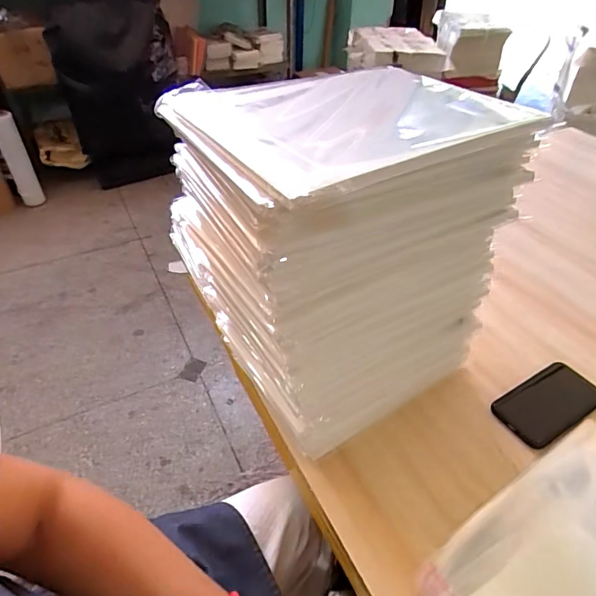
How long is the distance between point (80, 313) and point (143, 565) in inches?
66.81

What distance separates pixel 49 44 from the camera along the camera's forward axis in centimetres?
225.4

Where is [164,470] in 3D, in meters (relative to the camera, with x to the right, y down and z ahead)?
(-0.413, 0.531, 1.346)

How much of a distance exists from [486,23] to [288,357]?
2534 millimetres

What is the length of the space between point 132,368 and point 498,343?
1.37m

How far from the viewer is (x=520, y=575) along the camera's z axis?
438mm

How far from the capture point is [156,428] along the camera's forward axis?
4.761 feet

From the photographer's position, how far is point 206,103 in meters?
0.41

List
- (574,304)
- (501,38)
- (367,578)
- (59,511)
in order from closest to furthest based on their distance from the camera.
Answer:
(59,511) → (367,578) → (574,304) → (501,38)

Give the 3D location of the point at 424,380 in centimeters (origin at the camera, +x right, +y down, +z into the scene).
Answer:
(16.2, 10.6, 56.7)

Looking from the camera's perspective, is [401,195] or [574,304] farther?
[574,304]

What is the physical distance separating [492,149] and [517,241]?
1.710 ft

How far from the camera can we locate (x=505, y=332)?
66.8cm

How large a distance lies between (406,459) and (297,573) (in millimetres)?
208

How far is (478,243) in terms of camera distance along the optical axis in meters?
0.44

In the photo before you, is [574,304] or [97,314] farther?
[97,314]

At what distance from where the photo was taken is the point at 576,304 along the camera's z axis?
29.50 inches

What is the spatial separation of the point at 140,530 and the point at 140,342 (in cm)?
145.5

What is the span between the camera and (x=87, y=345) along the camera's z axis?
174.2 cm

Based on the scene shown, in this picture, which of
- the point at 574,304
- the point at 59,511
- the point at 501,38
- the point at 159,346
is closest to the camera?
the point at 59,511

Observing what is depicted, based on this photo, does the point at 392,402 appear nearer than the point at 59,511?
No

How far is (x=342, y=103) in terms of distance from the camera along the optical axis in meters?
0.40

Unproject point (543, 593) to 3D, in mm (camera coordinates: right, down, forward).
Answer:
(240, 288, 428)
